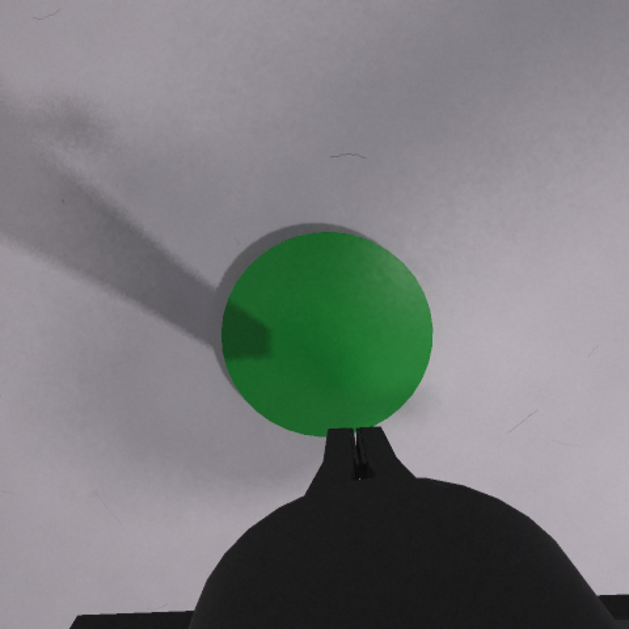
Input: Give me the fingertip distance to the coaster at 326,333. Use a full sentence.
Output: The straight-line distance between the gripper tips and the coaster at 326,333 is 49 mm.
Input: Where's point 12,233 relative to the claw, left or right? Use a full sentence.
Output: Aligning the TCP with point 12,233 requires a shift to the left.
Input: what correction lines the end effector up with point 564,188? horizontal and vertical
Use a full sentence.
Output: To aim the arm at point 564,188, jog it 89 mm to the right and 97 mm up.
Input: Along the approach direction, how far must the gripper still advance to reach point 520,471? Use a full sentence.
Output: Along where the gripper points, the separation between its tips and point 520,471 is 39 mm.
Input: How far should the end effector advance along its axis to be level with point 564,188? Use a full sentence.
Output: The approach depth from the fingertips to point 564,188 is about 37 mm.
